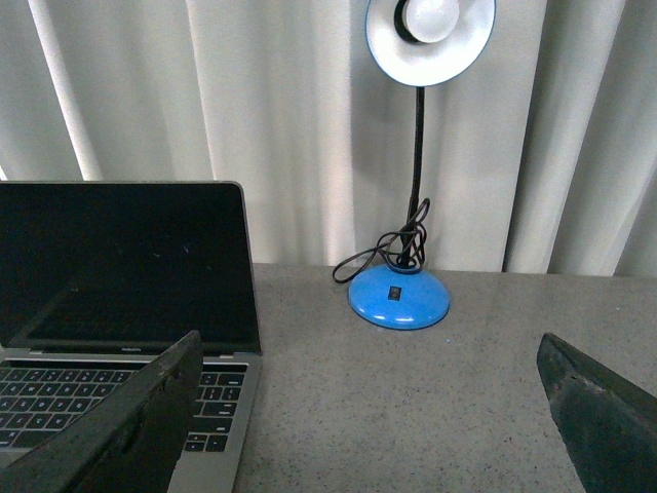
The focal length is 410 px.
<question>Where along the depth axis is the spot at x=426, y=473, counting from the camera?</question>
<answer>35.3 cm</answer>
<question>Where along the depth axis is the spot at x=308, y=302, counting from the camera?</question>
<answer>56.8 cm</answer>
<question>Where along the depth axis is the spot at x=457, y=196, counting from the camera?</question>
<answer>57.7 cm</answer>
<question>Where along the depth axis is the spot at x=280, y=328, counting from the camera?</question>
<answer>52.1 cm</answer>
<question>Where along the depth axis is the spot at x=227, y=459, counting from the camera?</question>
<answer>35.4 cm</answer>
